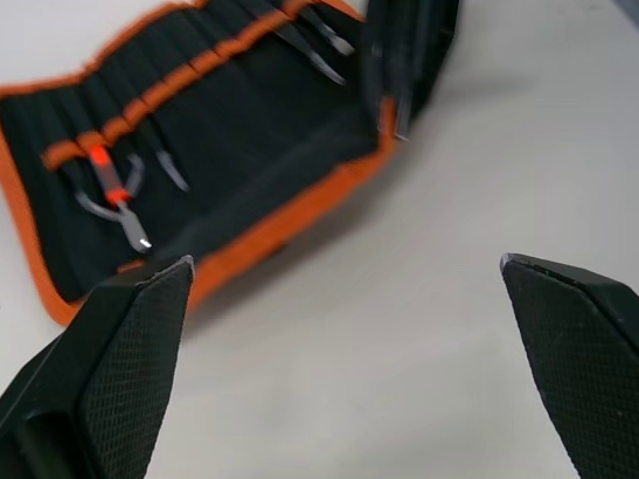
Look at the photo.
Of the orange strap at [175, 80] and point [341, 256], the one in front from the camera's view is point [341, 256].
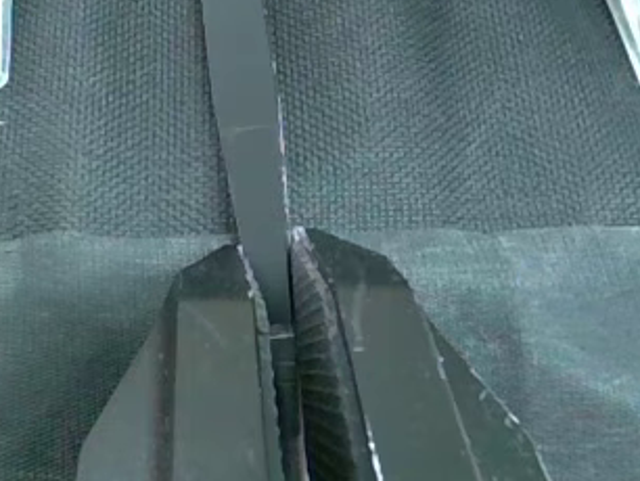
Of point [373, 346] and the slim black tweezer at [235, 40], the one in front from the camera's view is point [373, 346].
